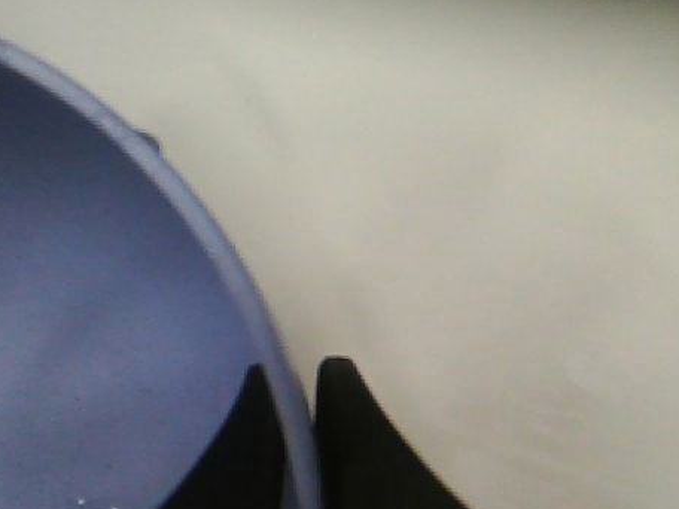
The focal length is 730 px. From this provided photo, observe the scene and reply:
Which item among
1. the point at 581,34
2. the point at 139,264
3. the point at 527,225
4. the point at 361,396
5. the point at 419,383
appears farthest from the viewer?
the point at 419,383

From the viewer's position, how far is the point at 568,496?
1.303ft

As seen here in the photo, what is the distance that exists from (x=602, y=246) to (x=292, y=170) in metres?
0.145

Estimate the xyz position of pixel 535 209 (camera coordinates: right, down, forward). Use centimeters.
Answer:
(8.6, -2.0, 32.5)

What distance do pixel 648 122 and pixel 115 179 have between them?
0.226 metres

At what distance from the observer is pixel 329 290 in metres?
0.382

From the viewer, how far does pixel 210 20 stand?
326mm

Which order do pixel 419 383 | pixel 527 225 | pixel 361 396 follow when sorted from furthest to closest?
pixel 419 383 > pixel 527 225 > pixel 361 396

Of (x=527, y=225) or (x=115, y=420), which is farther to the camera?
(x=527, y=225)

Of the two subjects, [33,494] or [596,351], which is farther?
[596,351]

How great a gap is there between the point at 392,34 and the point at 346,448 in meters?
0.247

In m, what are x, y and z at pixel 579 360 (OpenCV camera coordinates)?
(0.114, 0.050, 0.356)

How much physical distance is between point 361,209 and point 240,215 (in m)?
0.066

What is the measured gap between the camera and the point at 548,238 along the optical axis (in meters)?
0.330

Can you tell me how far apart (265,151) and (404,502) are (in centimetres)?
28.8

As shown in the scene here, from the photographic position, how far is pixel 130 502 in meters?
0.154

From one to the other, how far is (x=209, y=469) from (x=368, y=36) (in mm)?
255

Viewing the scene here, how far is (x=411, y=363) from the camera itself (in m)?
0.389

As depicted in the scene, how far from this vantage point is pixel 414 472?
0.083 metres

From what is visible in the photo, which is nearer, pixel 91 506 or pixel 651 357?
pixel 91 506

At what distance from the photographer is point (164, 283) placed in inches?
5.98

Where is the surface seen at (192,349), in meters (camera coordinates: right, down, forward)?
(-0.031, 0.020, 0.152)

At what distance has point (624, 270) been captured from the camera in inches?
12.85
